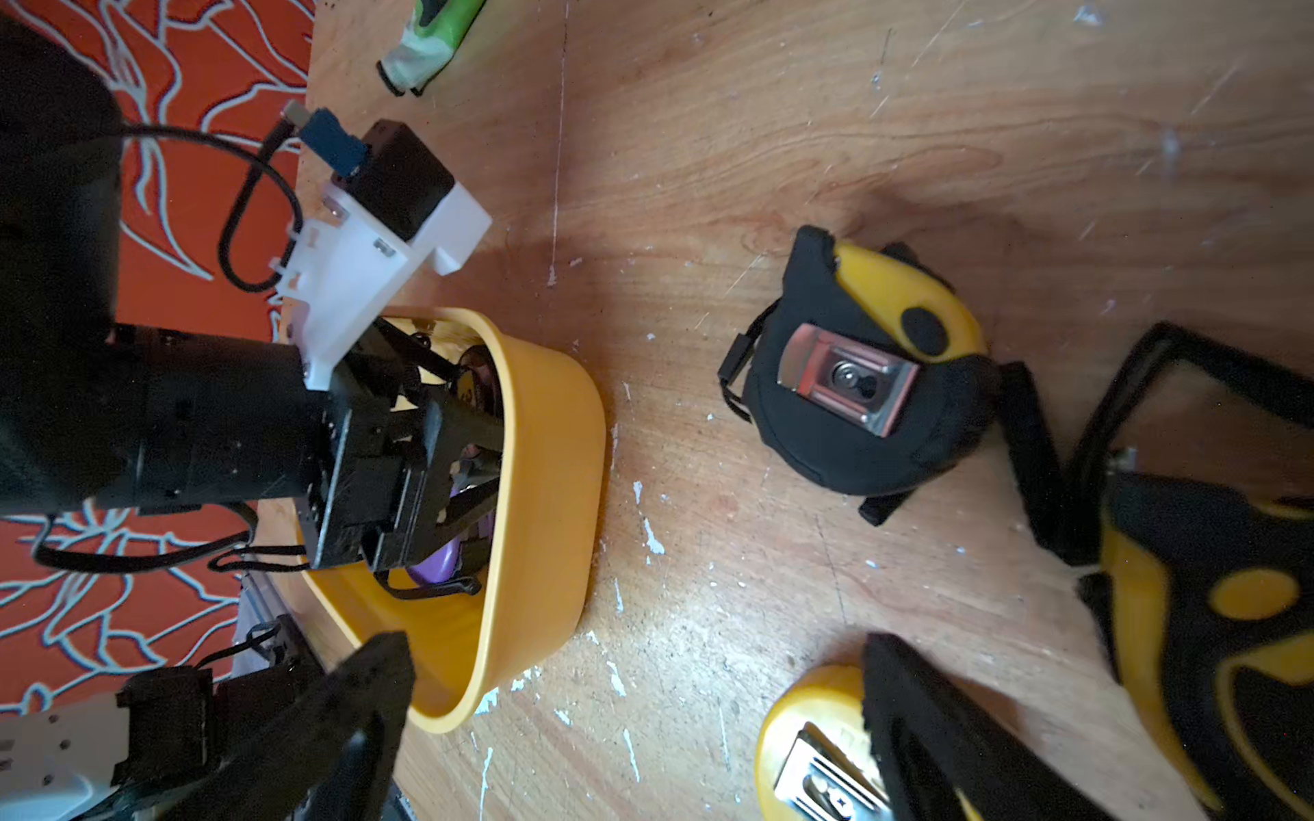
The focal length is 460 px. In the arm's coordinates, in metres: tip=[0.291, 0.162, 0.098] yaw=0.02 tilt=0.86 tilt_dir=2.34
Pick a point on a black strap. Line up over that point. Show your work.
Black strap: pixel (741, 349)
Where the gripper would land: (799, 580)
Error right in the picture ≈ -0.008 m
Error up in the picture ≈ 0.075 m
Picture right, in the arm's axes = (cos(yaw), sin(yaw)) = (cos(0.02), sin(0.02)) = (1.000, 0.020)
Picture up, in the arm's axes = (-sin(yaw), cos(yaw)) = (-0.020, 1.000)
Move = error right × picture right + error up × picture up = -0.008 × (1.000, 0.020) + 0.075 × (-0.020, 1.000) = (-0.009, 0.075) m
Goal = tip + move = (0.291, 0.162) + (-0.009, 0.075) = (0.282, 0.237) m
Distance to move = √((-0.009)² + 0.075²) = 0.076 m
Lined up before the move (within 0.02 m)? 0.076 ≥ 0.02, so no
